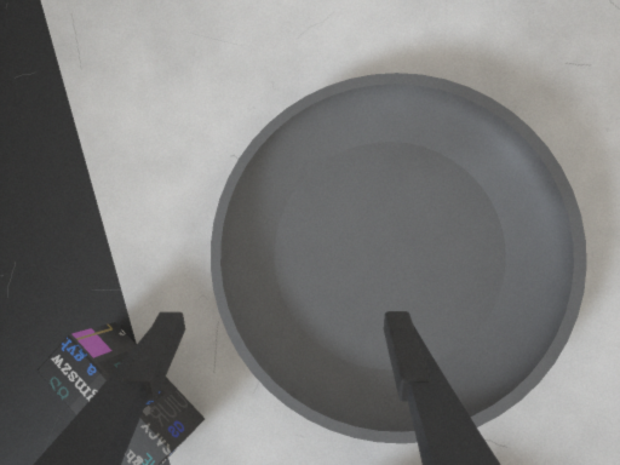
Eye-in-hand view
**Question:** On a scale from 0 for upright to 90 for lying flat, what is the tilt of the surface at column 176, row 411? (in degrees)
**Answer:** 0

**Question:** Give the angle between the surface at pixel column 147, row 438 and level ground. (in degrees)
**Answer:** 0

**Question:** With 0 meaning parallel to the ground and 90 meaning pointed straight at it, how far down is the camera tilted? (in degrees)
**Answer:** 82

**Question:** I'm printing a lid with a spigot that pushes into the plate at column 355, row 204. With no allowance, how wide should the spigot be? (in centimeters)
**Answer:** 14.5

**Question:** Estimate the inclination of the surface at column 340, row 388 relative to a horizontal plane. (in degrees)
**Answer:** 24

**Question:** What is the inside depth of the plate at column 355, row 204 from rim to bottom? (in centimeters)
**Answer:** 1.6

